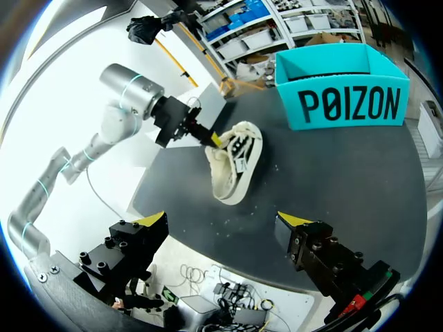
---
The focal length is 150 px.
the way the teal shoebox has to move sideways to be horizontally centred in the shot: left.
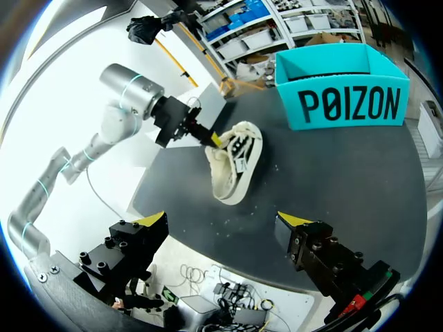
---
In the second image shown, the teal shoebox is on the right.
